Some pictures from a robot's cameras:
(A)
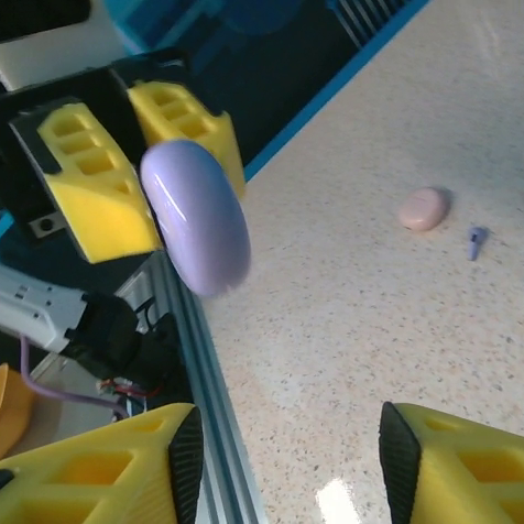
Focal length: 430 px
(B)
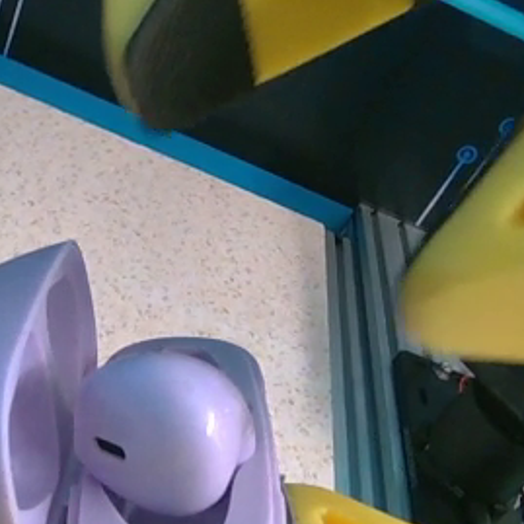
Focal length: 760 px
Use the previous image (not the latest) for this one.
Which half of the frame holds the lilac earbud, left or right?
right
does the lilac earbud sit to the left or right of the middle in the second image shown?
left
